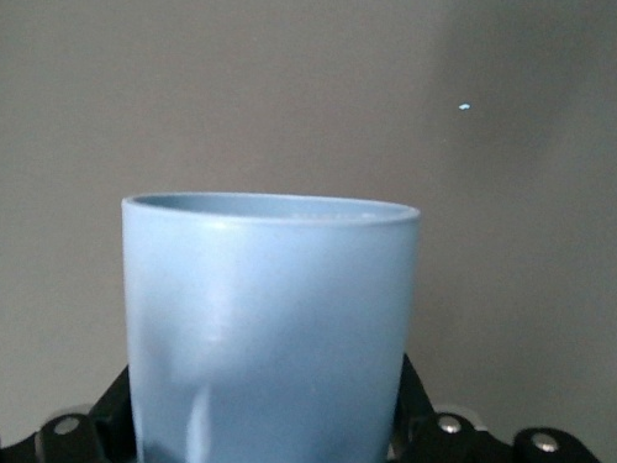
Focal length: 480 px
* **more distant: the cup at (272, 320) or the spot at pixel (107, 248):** spot at pixel (107, 248)
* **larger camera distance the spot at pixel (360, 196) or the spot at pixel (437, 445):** spot at pixel (360, 196)
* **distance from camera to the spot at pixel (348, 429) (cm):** 11
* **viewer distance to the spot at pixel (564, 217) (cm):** 38
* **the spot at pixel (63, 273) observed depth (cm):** 44
